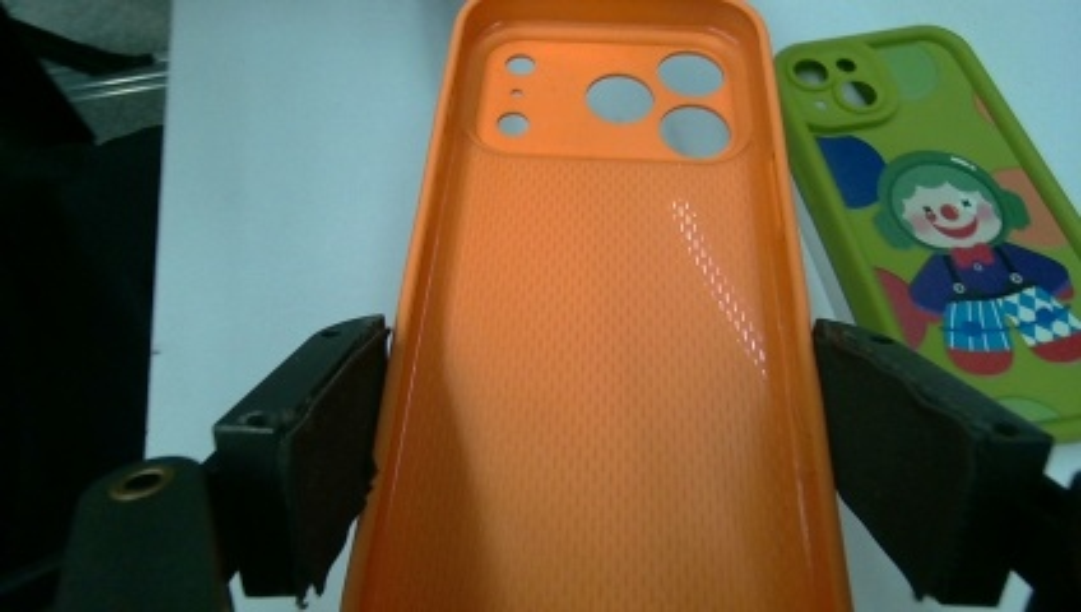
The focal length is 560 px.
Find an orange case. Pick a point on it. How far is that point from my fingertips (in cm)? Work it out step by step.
Where the fingertips would meet: at (584, 338), depth: about 11.2 cm
Orange case: at (602, 455), depth: about 8.3 cm
Ahead = object depth - fingertip depth = 8.3 - 11.2 = -2.9 cm
Right of the fingertips: about 0.1 cm
Down from the fingertips: about 1.6 cm
Straight-line distance = sqrt(ahead^2 + right^2 + down^2) = sqrt((-2.9)^2 + 0.1^2 + 1.6^2) = 3.3 cm
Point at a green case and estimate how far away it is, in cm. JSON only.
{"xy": [939, 210], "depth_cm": 17.5}
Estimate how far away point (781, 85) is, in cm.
19.3
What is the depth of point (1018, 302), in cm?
16.3
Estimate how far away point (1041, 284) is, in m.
0.165
